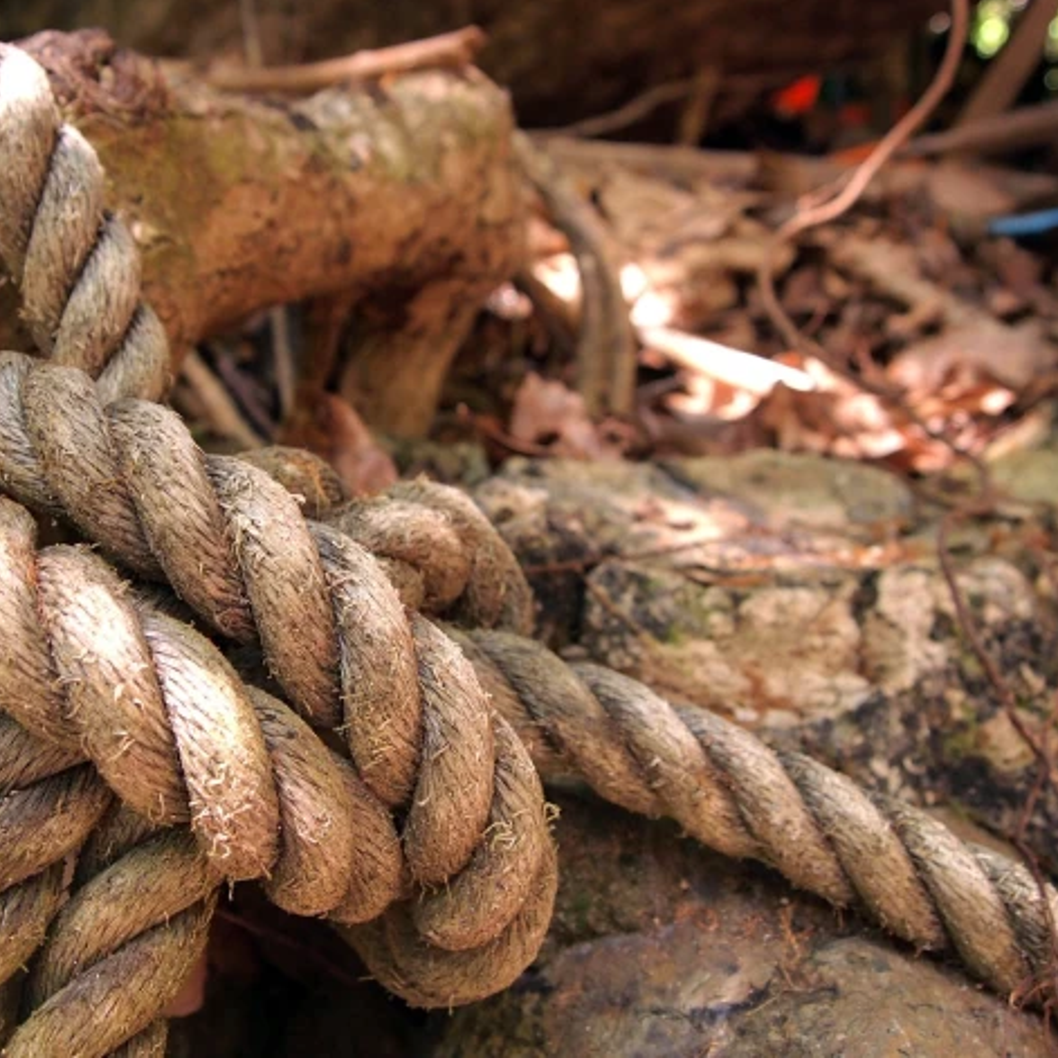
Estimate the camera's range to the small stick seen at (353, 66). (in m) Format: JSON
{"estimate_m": 0.684}
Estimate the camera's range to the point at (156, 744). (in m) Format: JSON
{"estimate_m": 0.348}
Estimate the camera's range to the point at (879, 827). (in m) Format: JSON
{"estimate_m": 0.420}
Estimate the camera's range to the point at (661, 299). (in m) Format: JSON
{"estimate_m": 0.904}
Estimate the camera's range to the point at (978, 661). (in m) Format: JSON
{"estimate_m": 0.510}
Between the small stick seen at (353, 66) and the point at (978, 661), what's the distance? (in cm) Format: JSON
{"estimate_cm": 35.2}
